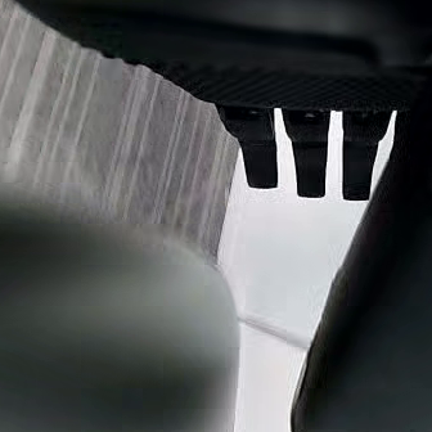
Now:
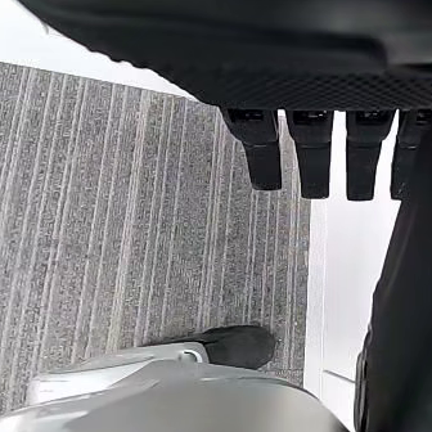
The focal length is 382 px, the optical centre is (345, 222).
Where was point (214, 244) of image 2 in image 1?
[124, 159]
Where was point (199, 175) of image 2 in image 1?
[119, 81]
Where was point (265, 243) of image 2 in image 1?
[183, 169]
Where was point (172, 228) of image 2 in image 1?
[78, 131]
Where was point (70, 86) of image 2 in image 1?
out of view
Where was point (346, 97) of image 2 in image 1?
on the gripper
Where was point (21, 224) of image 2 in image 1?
out of view
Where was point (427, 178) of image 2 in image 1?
on the gripper
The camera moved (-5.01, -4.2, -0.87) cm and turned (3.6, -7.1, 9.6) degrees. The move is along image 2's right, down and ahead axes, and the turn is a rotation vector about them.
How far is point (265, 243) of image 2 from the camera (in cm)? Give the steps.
Match in image 1: (183, 169)
Lens distortion: small
With the camera's turn undone = (183, 169) rotated by (-3.6, 7.1, -9.6) degrees = (233, 217)
Disparity in x = 233 - 265 = -32 px
Pixels from centre = 233 - 345 = -112 px
Depth = (focal length * move right - pixels from centre * move ahead) / disparity = (382 * (-5.01) - (-112) * (-0.87)) / (-32) = (-1913.82 - 97.44) / (-32) = -2011.26 / (-32) = 62.9 cm
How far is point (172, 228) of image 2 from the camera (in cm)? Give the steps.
Match in image 1: (78, 131)
Lens distortion: small
With the camera's turn undone = (78, 131) rotated by (-3.6, 7.1, -9.6) degrees = (137, 200)
Disparity in x = 137 - 172 = -35 px
Pixels from centre = 137 - 345 = -208 px
Depth = (focal length * move right - pixels from centre * move ahead) / disparity = (382 * (-5.01) - (-208) * (-0.87)) / (-35) = (-1913.82 - 180.96) / (-35) = -2094.78 / (-35) = 59.9 cm
